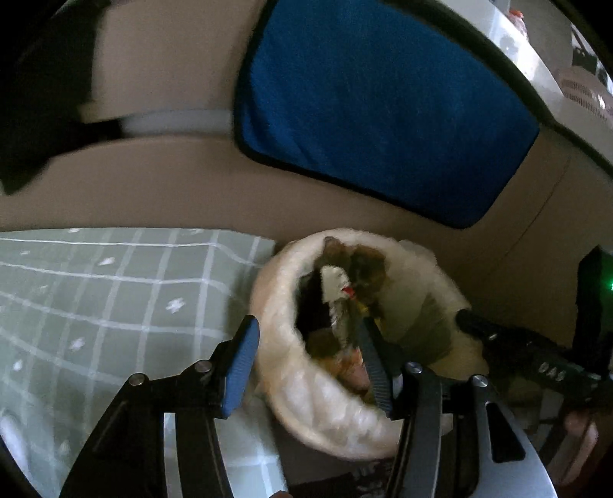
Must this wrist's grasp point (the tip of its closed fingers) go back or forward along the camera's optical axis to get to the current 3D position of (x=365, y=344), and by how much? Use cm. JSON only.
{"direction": "back", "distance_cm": 2.9}

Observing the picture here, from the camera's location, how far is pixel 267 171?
0.21 m

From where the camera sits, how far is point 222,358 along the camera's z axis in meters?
0.08

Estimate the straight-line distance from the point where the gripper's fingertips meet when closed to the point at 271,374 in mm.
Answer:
51

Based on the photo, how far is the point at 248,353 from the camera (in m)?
0.10

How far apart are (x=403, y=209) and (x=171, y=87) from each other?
0.28 meters

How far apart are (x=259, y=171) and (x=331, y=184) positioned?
0.245 ft

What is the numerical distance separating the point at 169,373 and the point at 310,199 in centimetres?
21.0

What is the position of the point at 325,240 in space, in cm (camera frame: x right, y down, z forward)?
(1.8, -1.8, 24.5)

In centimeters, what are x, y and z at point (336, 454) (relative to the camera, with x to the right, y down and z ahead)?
(2.1, 14.1, 12.5)

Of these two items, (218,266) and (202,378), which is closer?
(202,378)

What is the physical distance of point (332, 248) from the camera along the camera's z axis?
0.25 metres

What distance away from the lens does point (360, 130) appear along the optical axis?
186 millimetres

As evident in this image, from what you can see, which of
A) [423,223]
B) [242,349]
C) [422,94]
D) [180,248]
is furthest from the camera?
[423,223]

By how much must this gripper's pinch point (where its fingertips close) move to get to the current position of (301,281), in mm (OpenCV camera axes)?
(-6, -14, 80)

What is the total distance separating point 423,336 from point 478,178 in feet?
0.70

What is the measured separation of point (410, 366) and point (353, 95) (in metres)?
0.20

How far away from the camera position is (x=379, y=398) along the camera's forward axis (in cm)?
7.4

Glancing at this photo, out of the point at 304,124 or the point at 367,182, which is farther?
the point at 367,182

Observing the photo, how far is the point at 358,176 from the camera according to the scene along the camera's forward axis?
22.2 cm

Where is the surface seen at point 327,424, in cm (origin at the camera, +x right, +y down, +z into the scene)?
(1.2, 10.6, 12.3)

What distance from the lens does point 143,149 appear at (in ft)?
0.55

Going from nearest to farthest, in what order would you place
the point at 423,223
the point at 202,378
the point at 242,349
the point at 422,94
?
the point at 202,378 < the point at 242,349 < the point at 422,94 < the point at 423,223

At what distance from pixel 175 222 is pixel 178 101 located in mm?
136

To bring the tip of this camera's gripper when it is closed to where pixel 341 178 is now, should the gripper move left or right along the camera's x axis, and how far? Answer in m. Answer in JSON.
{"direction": "right", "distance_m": 0.033}

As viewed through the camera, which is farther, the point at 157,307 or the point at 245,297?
the point at 245,297

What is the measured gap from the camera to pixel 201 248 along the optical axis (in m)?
0.22
